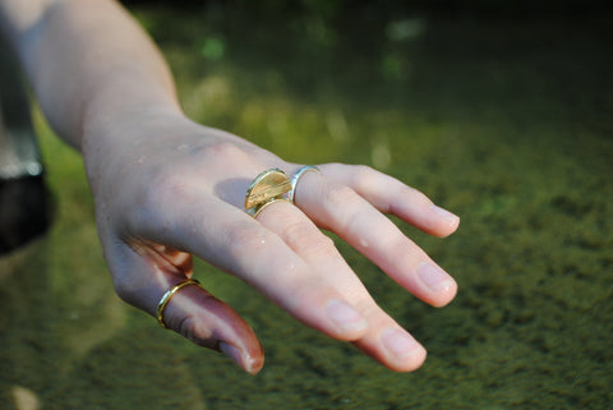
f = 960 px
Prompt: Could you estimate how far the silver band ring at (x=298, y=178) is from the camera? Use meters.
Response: approximately 0.383 m

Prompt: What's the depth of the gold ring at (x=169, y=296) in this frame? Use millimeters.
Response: approximately 372 mm

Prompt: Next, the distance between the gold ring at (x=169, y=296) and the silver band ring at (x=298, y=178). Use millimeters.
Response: approximately 69 mm

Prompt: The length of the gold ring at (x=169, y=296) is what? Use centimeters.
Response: approximately 2.1 cm

